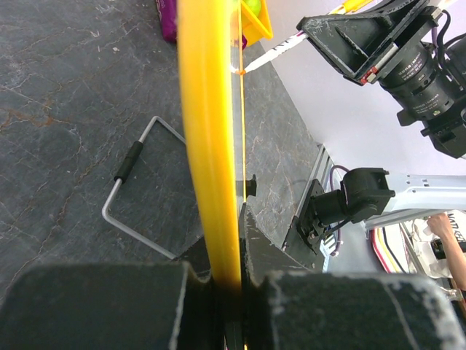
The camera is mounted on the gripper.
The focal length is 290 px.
Could you estimate how far the purple snack bag seen at (169, 25) is from the fingertips of the gripper, in mm?
=> roughly 343 millimetres
